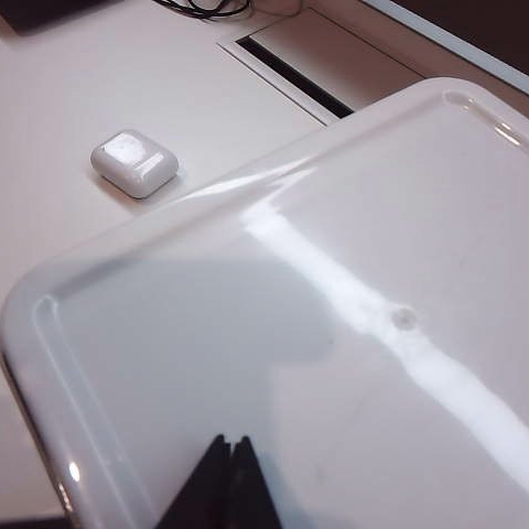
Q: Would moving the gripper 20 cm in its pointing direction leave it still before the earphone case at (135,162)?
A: Yep.
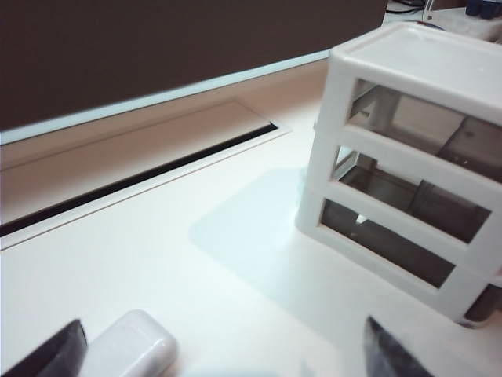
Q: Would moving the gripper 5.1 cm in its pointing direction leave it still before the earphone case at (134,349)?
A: Yep.
